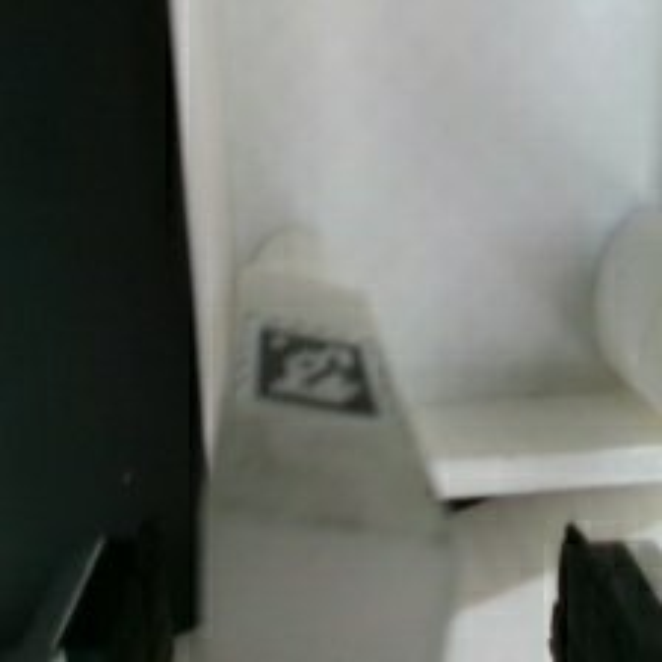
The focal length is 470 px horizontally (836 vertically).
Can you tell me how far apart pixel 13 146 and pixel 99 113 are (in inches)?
1.02

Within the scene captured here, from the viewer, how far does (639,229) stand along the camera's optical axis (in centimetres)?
15.3

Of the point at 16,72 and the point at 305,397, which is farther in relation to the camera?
the point at 16,72

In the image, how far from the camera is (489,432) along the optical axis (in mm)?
145

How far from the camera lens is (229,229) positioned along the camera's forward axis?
14.2 centimetres

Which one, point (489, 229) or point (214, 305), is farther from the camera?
point (489, 229)

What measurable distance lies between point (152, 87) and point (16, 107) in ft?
0.129

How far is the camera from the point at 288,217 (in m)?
0.144

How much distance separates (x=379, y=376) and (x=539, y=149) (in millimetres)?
89

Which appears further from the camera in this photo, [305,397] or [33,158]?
[33,158]

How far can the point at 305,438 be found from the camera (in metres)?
0.071

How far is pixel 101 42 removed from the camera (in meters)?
0.135

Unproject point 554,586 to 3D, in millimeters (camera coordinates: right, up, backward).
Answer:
(66, -44, -141)

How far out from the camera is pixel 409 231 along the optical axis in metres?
0.148

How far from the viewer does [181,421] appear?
15.4 cm

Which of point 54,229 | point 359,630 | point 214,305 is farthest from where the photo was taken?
point 54,229

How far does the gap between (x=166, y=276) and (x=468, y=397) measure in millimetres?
101

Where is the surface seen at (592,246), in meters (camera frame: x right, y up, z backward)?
(0.084, 0.015, -0.153)

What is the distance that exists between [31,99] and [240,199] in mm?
62

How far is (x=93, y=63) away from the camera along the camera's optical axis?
13.5cm

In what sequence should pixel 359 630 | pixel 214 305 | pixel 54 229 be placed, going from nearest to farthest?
pixel 359 630
pixel 214 305
pixel 54 229

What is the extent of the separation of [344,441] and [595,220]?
11.9 centimetres

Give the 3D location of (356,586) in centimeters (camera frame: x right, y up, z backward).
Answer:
(0.3, -1.9, -6.1)
